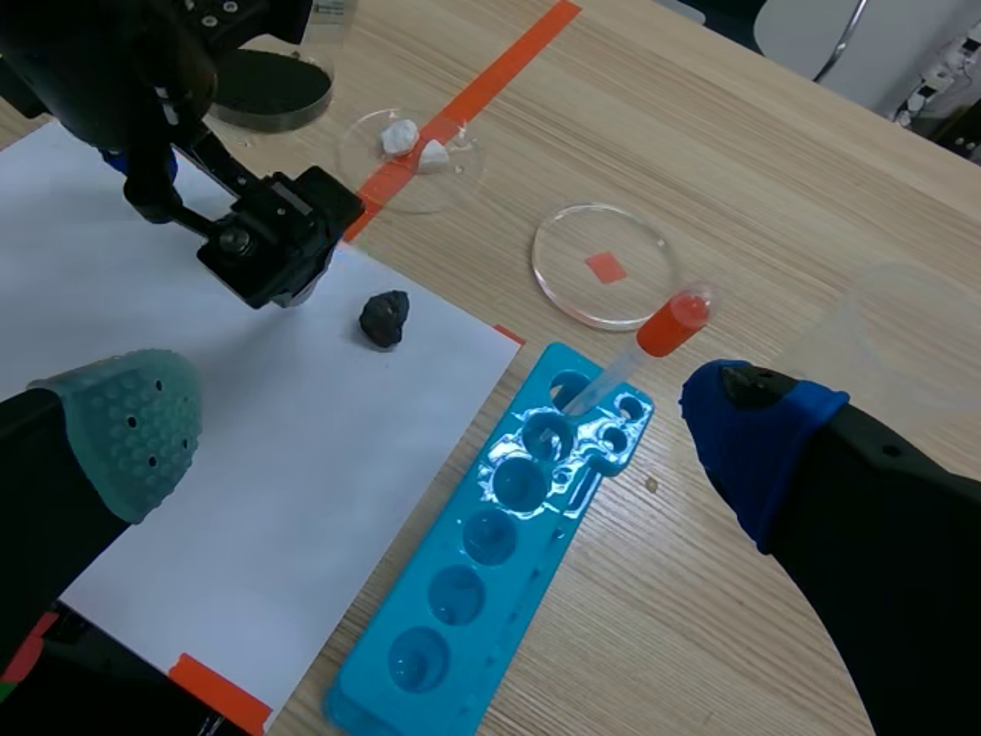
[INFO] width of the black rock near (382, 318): 2.2 cm
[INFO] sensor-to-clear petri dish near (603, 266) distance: 36.7 cm
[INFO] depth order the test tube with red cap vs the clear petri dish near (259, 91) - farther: the clear petri dish
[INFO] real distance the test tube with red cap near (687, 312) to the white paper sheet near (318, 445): 19.0 cm
